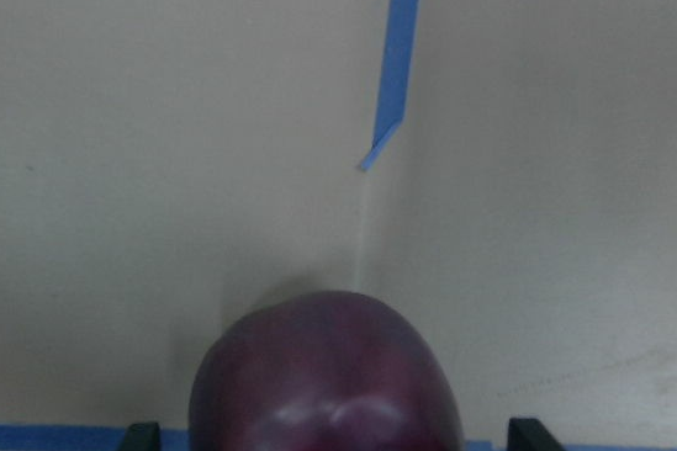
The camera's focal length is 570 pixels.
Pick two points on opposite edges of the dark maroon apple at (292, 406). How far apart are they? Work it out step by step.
True size ≈ 7.9 cm
Edges: (190, 406), (455, 406)
Size in the image = 455 - 190 = 265 px
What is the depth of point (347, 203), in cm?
19.6
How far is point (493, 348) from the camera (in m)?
0.208
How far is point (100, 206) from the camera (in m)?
0.185
